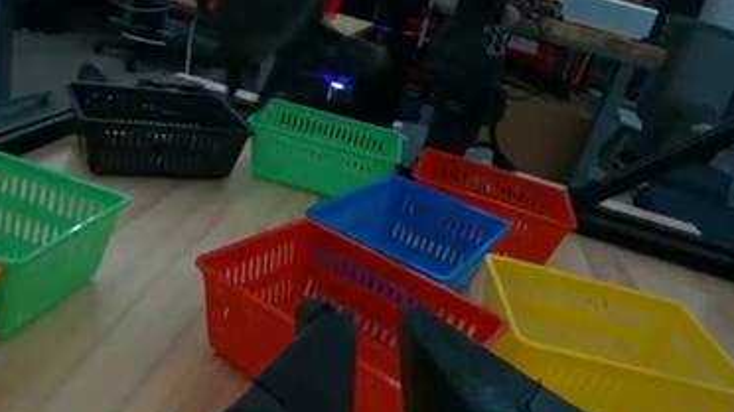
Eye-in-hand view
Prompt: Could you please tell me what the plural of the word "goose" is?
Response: Geese

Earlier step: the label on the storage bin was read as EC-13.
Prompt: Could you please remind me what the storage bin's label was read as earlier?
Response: The storage bin's label was read as EC-13.

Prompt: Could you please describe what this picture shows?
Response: Several plastic baskets in green, black, red, blue and yellow sit on a light wooden surface, with dark gripper fingers in the foreground and a cluttered room behind.

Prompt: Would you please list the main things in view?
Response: Colourful baskets, gripper fingers, wooden surface

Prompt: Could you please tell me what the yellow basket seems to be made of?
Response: Plastic

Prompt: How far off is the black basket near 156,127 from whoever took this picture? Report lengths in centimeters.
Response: 57.0

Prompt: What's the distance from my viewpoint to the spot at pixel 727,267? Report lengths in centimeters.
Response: 75.2

